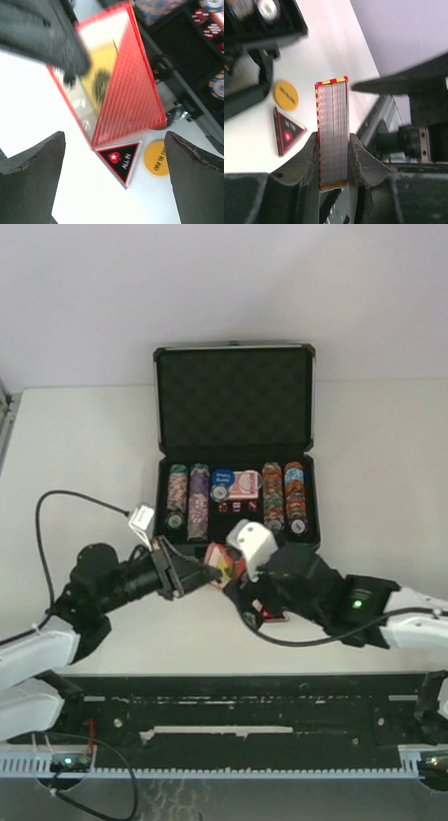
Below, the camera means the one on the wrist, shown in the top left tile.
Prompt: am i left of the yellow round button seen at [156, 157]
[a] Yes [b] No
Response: a

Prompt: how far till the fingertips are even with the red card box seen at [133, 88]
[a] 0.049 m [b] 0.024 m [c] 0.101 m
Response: b

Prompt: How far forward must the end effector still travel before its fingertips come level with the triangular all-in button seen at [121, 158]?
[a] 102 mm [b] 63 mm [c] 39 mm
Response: c

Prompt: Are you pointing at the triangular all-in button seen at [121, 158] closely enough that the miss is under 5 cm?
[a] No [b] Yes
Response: a

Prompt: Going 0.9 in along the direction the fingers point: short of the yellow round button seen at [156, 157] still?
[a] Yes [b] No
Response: a

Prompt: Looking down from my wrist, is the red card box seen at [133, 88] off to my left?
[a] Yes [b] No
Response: b

